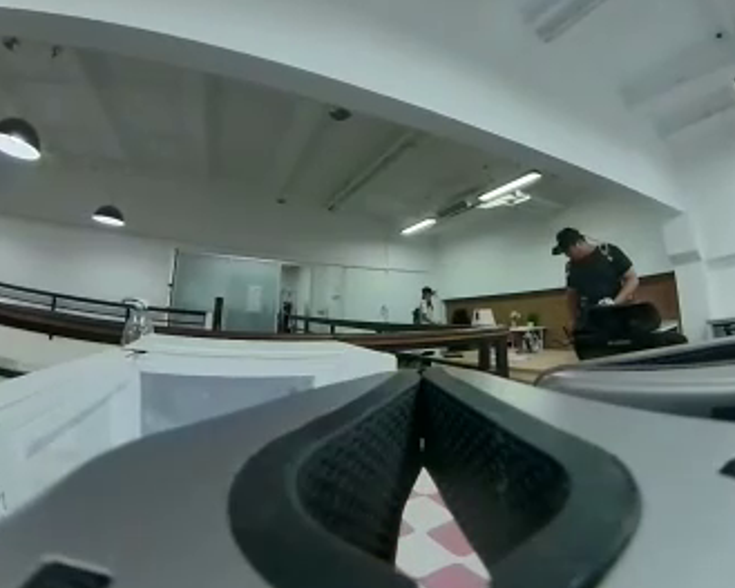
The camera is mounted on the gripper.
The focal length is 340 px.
- Can you tell if the spot at pixel (693, 16) is closer to the camera than the spot at pixel (233, 21)?
- no
- Which one is farther, camera-wise: the spot at pixel (293, 273) or the spot at pixel (300, 130)? Use a full sentence.
- Of the spot at pixel (293, 273) and the spot at pixel (300, 130), the more distant from the viewpoint is the spot at pixel (293, 273).
- the spot at pixel (208, 21) vs the spot at pixel (483, 316), which is further away
Use a full sentence.
- Comparing the spot at pixel (208, 21) with the spot at pixel (483, 316), the object at greater depth is the spot at pixel (483, 316).
- What's the 3D distance the spot at pixel (693, 16) to the spot at pixel (300, 130)? Use a full sentence.
- As the crow flies, the spot at pixel (693, 16) to the spot at pixel (300, 130) is 427 centimetres.
- Give the depth of the spot at pixel (333, 68) relative to the camera. Use a full sentence.
- The image puts the spot at pixel (333, 68) at a depth of 138 centimetres.
